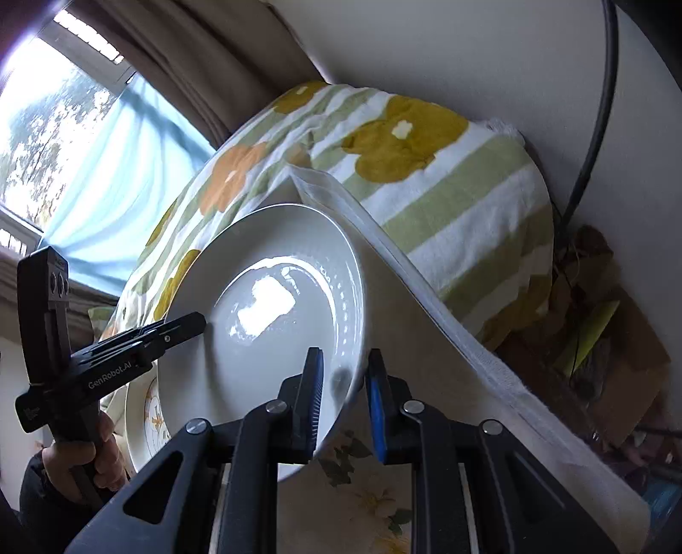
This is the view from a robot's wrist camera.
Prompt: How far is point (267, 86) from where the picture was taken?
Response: Around 0.853m.

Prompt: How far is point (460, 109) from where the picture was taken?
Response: Around 0.516m.

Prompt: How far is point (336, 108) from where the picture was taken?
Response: Around 0.599m.

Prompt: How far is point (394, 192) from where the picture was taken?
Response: Around 0.414m.

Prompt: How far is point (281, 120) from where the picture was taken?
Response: Around 0.702m.

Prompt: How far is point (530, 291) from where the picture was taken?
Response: Around 0.415m.

